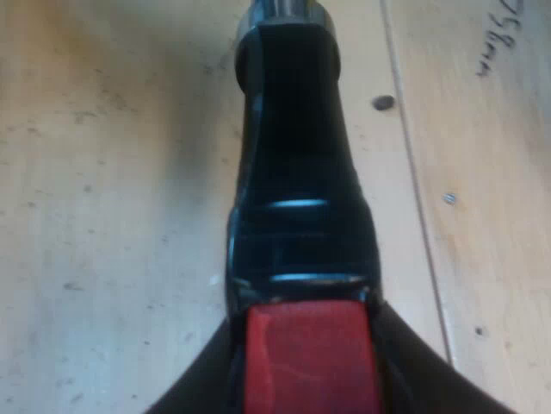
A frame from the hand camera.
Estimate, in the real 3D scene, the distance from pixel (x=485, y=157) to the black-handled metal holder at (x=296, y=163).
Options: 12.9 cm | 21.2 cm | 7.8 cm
21.2 cm
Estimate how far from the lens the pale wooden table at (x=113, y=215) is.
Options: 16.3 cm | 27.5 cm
27.5 cm
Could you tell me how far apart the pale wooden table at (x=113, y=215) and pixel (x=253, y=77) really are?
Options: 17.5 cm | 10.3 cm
17.5 cm
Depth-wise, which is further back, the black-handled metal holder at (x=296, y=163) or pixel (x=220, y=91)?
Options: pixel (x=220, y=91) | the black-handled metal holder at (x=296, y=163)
pixel (x=220, y=91)
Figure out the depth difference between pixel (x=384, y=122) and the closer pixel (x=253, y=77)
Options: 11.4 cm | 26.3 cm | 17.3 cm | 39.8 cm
17.3 cm
